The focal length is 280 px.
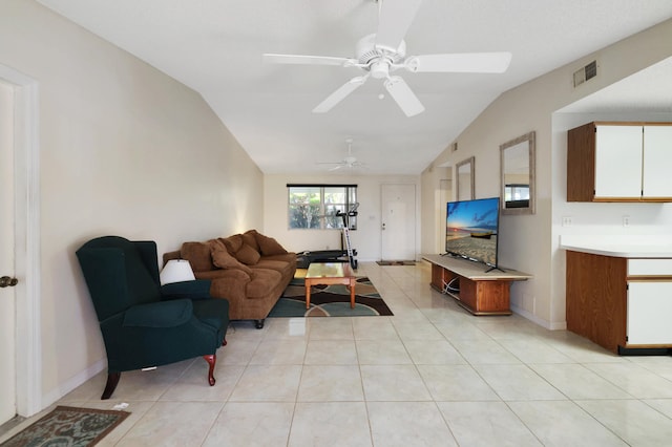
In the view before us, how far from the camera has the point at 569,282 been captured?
2.89 meters

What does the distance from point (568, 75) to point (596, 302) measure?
2.17 m

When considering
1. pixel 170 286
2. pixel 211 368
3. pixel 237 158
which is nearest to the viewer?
pixel 211 368

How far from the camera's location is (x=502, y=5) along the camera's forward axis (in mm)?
1919

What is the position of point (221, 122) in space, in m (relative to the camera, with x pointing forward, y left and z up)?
(4.51, 1.83, 1.61)

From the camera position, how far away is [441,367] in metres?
2.24

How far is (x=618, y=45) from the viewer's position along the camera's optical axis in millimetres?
2262

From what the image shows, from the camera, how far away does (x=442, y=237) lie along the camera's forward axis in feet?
21.9

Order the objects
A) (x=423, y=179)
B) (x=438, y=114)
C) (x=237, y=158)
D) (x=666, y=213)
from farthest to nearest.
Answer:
(x=423, y=179) > (x=237, y=158) > (x=438, y=114) > (x=666, y=213)

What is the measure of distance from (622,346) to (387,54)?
306cm

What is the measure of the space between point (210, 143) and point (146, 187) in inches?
64.1

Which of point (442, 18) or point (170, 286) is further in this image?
point (170, 286)

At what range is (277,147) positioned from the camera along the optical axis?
5.67m

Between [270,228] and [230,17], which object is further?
[270,228]

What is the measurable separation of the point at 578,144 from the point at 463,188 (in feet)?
6.90

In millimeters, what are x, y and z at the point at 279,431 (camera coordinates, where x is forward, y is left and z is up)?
(1579, 313, -1162)

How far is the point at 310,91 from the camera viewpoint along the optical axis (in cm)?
346

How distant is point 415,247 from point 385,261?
3.09ft

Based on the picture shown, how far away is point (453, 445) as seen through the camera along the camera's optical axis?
4.85 ft

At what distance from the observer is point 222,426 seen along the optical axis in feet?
5.32

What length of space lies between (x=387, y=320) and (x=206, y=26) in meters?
3.25

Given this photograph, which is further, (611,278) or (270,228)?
(270,228)

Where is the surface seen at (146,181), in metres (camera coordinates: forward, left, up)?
(2.76, 1.84, 0.41)
